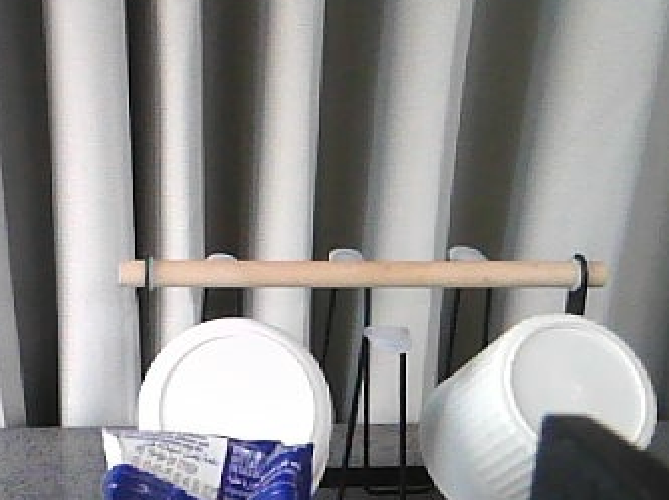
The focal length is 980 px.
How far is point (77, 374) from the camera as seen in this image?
66.1 centimetres

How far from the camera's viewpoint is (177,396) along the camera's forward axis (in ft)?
1.42

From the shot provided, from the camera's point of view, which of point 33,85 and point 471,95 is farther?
point 471,95

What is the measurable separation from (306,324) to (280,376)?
21.0cm

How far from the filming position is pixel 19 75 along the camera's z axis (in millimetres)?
603

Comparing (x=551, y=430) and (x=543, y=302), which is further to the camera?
(x=543, y=302)

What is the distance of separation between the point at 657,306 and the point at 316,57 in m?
0.33

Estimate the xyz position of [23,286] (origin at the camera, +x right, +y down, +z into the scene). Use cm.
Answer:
(-20.9, 2.4, 64.7)

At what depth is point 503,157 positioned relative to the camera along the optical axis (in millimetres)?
676

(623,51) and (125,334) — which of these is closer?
(623,51)

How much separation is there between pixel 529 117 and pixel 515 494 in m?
0.27

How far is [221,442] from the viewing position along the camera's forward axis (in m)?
0.30

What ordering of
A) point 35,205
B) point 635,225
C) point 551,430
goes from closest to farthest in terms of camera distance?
point 551,430
point 35,205
point 635,225

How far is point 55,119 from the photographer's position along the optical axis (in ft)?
1.95

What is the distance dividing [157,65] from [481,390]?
27.5 cm

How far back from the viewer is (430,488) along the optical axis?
62.1 cm

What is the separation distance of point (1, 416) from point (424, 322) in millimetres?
295

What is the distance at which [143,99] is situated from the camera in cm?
59.7

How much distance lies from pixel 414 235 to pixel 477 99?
0.10 meters

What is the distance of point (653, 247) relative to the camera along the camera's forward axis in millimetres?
717

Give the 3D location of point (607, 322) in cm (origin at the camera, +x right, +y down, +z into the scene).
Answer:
(19.3, 5.1, 72.4)

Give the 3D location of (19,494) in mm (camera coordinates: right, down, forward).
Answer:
(-194, 151, 595)

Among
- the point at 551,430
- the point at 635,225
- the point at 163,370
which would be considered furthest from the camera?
the point at 635,225
